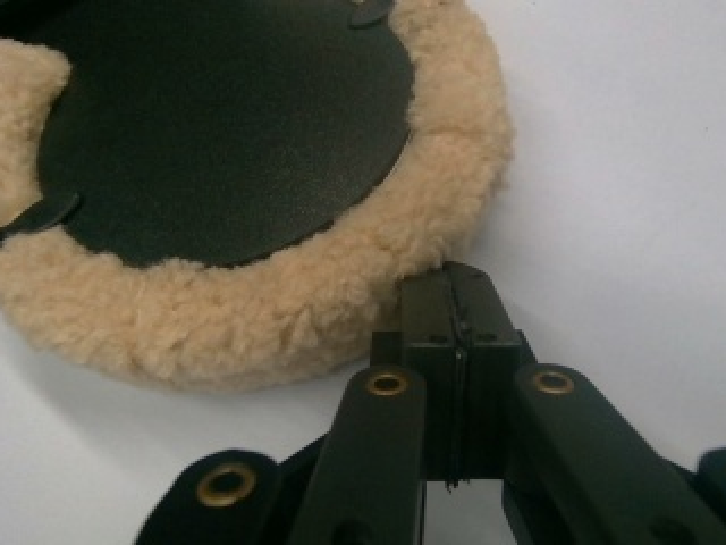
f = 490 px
Can you measure the fleece seen at (225,307) to pixel (720,146)? (Unit: cm) Reply in plain English. They're about 14 centimeters apart.
Can you measure pixel (636,171) to pixel (443,391)? (Unit: cm) Reply in plain English. They're about 10 centimeters apart.
Can you measure pixel (218,89) to pixel (64,505)? (Unit: cm) Reply in plain English. They're about 10 centimeters apart.
Can you measure pixel (85,521) to pixel (355,325)? (Unit: cm) Reply in plain English. They're about 7 centimeters apart.
Which would the camera see as farther away: pixel (720,146) or the fleece seen at (225,307)? Reply in plain English. Looks like pixel (720,146).
Pixel (85,521) or pixel (636,171), which one's closer? Reply in plain English. Pixel (85,521) sits closer.
Let me know the depth of pixel (355,325). (Unit: cm) Reply in plain English. I'd say 9 centimeters.
Where along the depth axis is pixel (64,505), counting from the camera? (Unit: cm) Reply in plain English. Somewhere near 11 centimeters.
